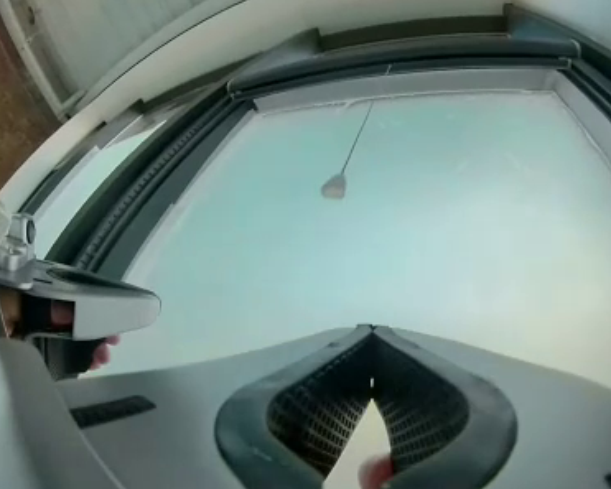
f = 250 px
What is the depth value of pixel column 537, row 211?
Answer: approximately 205 mm
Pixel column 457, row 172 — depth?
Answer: approximately 286 mm
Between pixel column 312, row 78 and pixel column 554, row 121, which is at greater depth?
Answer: pixel column 312, row 78
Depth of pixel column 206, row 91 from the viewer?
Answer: approximately 612 mm
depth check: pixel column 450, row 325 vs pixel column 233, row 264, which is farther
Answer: pixel column 233, row 264
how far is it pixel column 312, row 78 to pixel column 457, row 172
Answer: approximately 392 mm
